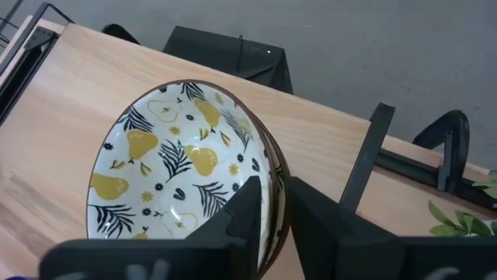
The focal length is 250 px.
[request] What tool-frame translation puts the tip on the small green plant at [458, 229]?
Options: 223 mm to the right, then 134 mm down, then 133 mm forward | 223 mm to the right, then 134 mm up, then 133 mm forward | 223 mm to the left, then 134 mm up, then 133 mm forward | 223 mm to the left, then 134 mm down, then 133 mm forward
[reply] 223 mm to the right, then 134 mm down, then 133 mm forward
